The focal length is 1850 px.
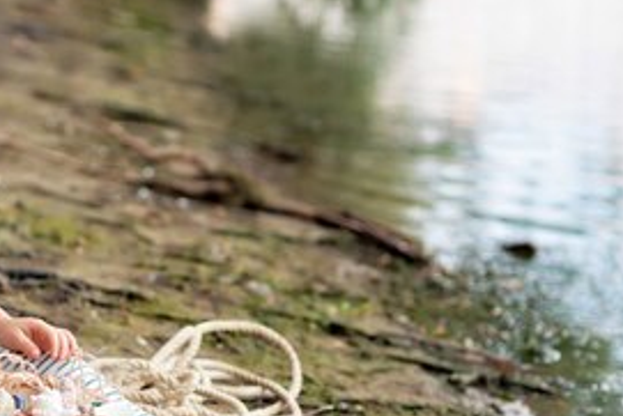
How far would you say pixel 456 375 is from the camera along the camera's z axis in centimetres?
490

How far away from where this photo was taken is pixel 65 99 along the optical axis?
8.02 m

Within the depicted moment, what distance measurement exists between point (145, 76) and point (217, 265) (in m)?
3.87

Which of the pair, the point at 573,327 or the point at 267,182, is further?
the point at 267,182

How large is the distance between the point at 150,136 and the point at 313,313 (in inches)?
102

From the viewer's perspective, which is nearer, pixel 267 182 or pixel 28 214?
pixel 28 214

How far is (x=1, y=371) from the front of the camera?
335 cm

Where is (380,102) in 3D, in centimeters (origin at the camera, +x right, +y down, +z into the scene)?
(35, -54, 954)

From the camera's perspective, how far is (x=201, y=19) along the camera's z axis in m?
12.0

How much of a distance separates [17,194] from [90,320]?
1325 millimetres

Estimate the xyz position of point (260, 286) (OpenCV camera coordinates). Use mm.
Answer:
(-150, 231, 5480)

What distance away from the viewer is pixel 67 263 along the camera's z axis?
17.0 ft

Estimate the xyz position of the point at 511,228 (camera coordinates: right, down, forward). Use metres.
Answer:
(0.74, 0.08, 6.94)

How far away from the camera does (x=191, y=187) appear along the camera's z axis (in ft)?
21.6

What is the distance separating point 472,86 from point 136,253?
496cm

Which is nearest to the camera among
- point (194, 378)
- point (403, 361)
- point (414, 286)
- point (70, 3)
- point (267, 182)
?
point (194, 378)

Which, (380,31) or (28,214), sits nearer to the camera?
(28,214)

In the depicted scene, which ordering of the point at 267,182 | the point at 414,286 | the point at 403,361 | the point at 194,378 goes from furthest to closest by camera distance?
1. the point at 267,182
2. the point at 414,286
3. the point at 403,361
4. the point at 194,378

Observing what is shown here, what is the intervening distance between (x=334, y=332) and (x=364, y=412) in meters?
0.77

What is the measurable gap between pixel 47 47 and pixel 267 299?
4438mm

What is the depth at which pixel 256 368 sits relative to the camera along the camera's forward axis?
14.8 feet

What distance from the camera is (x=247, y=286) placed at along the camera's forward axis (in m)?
5.45

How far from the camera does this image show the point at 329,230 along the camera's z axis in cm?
639
